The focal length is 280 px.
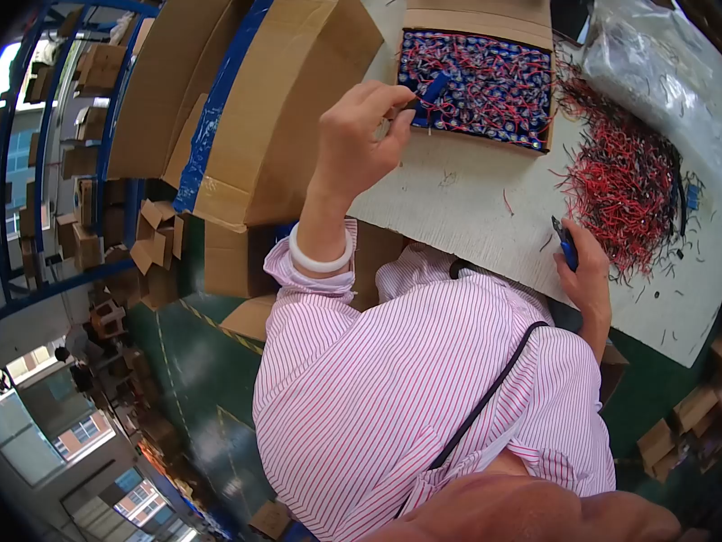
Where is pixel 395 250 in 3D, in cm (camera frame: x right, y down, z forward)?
(8.2, -5.0, 67.0)

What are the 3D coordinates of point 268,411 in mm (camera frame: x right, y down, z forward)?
(-74, 109, 190)

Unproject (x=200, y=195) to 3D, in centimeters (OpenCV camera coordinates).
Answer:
(-20.5, -9.5, 30.5)

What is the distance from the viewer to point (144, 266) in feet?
5.719

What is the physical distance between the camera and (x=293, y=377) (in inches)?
8.22

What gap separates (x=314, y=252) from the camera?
0.290 metres

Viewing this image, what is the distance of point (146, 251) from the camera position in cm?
169.0

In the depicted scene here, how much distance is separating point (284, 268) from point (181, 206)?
171 mm

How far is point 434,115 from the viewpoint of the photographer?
1.039 ft

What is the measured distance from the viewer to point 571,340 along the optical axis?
8.89 inches

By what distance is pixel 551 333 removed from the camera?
231 mm

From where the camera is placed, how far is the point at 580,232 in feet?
0.877

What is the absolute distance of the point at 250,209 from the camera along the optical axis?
12.50 inches

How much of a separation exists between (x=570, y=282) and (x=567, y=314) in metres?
0.213
